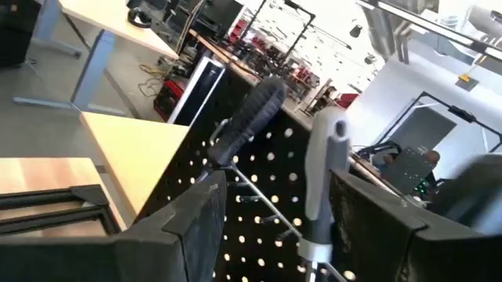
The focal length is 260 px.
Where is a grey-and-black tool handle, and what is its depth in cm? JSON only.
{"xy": [262, 103], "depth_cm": 19.5}
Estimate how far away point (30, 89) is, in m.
1.876
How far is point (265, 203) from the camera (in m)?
0.214
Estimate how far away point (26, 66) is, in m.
2.097
